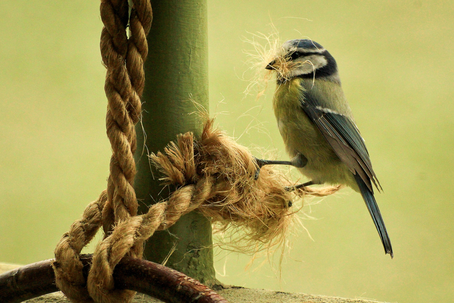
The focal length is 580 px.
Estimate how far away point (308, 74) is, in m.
0.300
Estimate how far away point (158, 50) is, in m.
0.235
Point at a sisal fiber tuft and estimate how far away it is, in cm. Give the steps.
Location: (234, 186)
Edge pixels: (169, 144), (290, 223)
Size in pixels = √((290 - 169)² + (223 - 144)²) = 145 px
True size ≈ 6.1 cm
Depth = focal length · true size / size in pixels = 580 · 6.1 / 145 = 24.4 cm
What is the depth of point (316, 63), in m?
0.303
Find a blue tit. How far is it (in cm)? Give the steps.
Location: (321, 125)
Edge pixels: (284, 43), (391, 256)
Size in pixels = √((391 - 284)² + (256 - 43)²) = 238 px
True size ≈ 12.0 cm
Depth = focal length · true size / size in pixels = 580 · 12.0 / 238 = 29.2 cm
